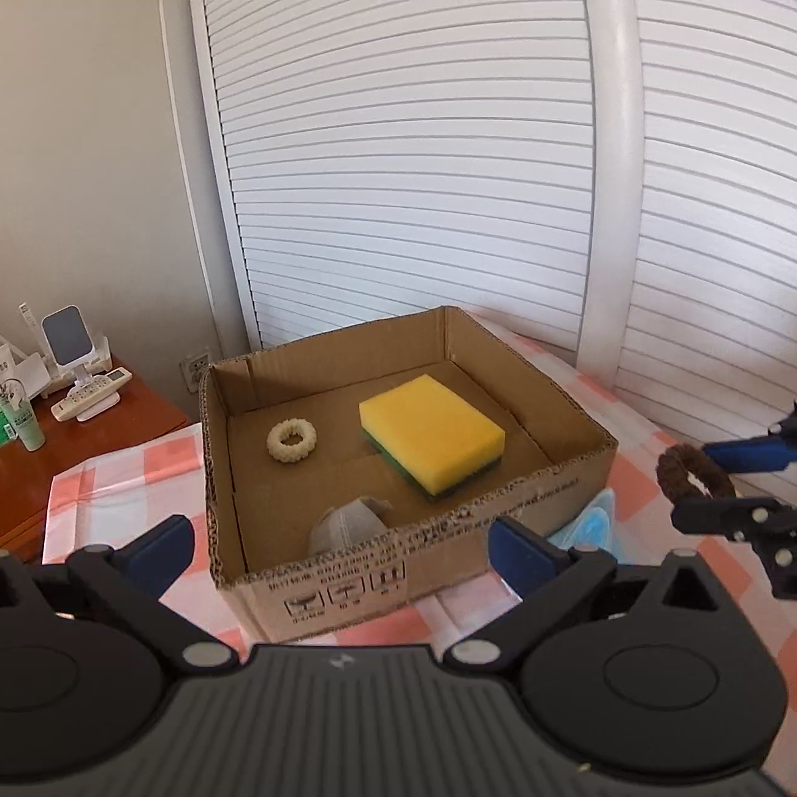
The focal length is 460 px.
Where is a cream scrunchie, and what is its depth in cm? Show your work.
Pixel: (279, 449)
Endpoints: (269, 451), (313, 429)
Span in pixels = √((313 − 269)² + (451 − 429)²) = 49 px
True span ≈ 4.2 cm
Distance = focal length × true span ÷ span in pixels = 460 × 4.2 ÷ 49 = 39.4 cm
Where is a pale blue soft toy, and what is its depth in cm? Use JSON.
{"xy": [593, 526], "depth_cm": 24.6}
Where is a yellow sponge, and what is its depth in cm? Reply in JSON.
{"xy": [430, 430], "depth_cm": 33.1}
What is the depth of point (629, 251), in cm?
36.7
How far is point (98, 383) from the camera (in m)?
0.619
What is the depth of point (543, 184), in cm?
43.2
